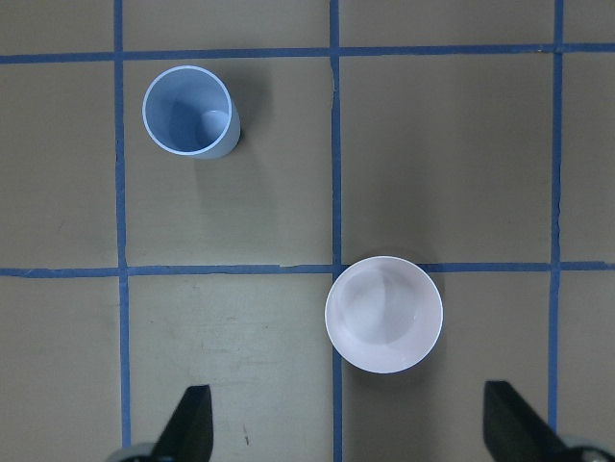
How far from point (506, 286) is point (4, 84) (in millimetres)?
603

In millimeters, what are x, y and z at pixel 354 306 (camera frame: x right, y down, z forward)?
(49, 82, 493)

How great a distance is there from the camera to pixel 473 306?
0.493 m

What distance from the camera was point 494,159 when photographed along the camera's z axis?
488 mm

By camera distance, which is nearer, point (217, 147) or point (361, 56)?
point (217, 147)

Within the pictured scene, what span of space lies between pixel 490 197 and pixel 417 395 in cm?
23.3

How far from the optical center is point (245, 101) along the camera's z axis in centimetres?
49.2

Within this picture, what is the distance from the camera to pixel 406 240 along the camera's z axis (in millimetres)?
492

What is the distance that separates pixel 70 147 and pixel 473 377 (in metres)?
0.516

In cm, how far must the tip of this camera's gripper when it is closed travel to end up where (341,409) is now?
36.8

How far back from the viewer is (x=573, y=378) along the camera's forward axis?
0.493 m

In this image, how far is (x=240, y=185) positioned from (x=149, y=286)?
15.3 centimetres

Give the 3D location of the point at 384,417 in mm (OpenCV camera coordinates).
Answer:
(84, 206, 499)

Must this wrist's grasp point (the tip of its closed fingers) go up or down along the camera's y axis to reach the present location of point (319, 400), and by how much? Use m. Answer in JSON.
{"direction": "down", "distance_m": 0.131}

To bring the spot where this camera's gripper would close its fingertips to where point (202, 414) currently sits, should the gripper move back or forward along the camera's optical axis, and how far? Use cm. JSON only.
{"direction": "back", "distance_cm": 2.7}

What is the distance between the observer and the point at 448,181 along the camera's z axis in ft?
1.606

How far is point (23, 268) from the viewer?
0.502 metres

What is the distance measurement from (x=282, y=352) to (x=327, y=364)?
52mm

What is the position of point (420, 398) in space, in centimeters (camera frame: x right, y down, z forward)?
(12.3, 18.5, 49.7)

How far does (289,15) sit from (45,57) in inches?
10.84

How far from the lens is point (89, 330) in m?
0.502

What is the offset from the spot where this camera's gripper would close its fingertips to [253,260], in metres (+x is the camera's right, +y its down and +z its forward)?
(-0.076, -0.027, 0.336)

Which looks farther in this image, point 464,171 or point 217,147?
point 464,171

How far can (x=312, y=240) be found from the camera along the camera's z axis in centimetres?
49.5

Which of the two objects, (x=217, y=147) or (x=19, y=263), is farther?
(x=19, y=263)
